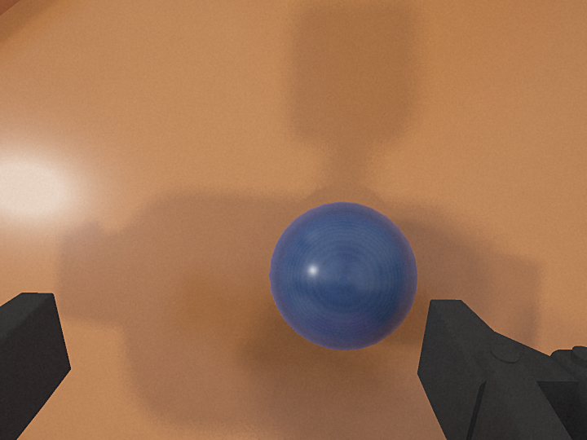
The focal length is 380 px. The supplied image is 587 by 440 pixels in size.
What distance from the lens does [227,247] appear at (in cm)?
13.8

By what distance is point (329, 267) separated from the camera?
92mm

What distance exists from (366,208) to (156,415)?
0.11 meters

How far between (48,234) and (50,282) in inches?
0.73

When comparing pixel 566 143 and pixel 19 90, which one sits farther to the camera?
pixel 19 90

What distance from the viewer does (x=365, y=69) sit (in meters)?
0.14

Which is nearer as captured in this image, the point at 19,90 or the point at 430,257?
the point at 430,257

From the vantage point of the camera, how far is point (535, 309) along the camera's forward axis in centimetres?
12.6

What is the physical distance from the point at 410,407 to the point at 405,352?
0.060ft

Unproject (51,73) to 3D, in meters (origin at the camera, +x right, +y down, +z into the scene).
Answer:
(-0.096, -0.058, 0.151)

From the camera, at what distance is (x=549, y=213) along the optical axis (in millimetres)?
127

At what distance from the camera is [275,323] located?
134 millimetres

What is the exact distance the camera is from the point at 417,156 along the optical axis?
0.13 metres

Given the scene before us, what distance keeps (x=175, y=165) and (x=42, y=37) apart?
0.256 ft

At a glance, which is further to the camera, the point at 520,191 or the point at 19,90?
the point at 19,90

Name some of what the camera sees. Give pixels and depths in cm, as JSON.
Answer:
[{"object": "tray", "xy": [258, 136], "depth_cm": 14.0}, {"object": "ball", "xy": [343, 275], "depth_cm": 9.1}]

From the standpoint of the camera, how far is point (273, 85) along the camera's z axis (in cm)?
14.1

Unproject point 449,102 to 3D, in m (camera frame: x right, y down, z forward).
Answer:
(0.055, -0.042, 0.133)
